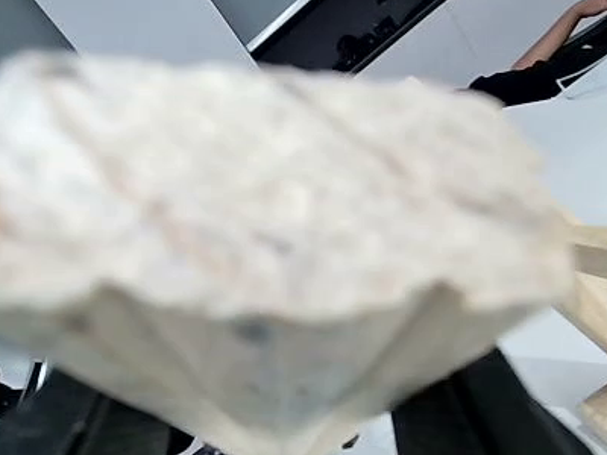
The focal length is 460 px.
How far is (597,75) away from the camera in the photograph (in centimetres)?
74.4

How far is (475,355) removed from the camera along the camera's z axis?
6.4 centimetres

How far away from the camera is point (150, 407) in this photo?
63 millimetres

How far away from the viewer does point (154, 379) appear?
0.186ft

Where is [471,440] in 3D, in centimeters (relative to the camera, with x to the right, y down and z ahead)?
(2.2, 2.8, 6.0)

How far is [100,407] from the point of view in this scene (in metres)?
0.057

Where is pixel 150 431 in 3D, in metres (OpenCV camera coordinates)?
(-0.027, 0.035, 0.074)

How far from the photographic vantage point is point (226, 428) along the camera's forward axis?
7.0 centimetres

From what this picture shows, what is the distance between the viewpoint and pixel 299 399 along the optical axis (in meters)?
0.062

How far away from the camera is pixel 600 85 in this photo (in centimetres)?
70.4

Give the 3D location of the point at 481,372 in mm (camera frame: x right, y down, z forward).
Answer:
(26, 21, 67)

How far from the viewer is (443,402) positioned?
0.067 m
